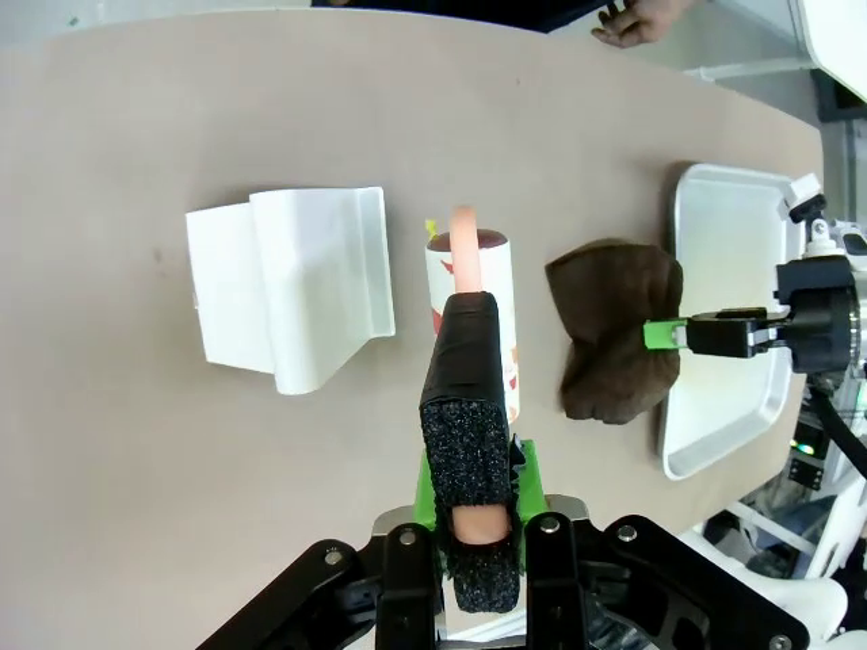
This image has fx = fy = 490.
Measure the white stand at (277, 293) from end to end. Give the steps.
Real size ≈ 13.7 cm
Edge pixels: (196, 301), (391, 283)
Apparent size = √((391 - 196)² + (301 - 283)²) = 196 px
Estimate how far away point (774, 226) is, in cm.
56.1
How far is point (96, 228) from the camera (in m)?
0.263
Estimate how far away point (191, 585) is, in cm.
35.0
